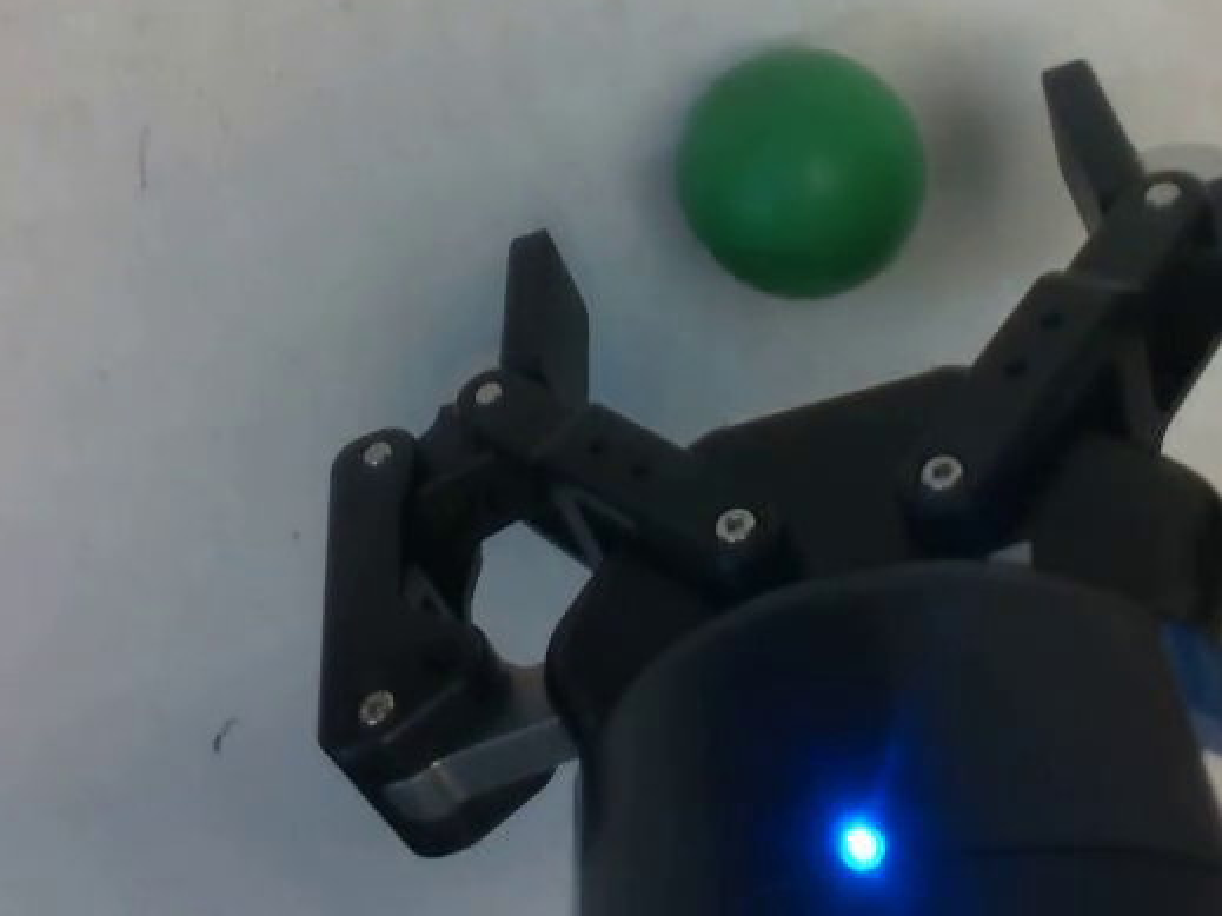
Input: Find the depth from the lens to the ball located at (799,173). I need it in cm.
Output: It's roughly 23.8 centimetres from the lens.
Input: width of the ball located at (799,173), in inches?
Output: I'd say 1.7 inches.
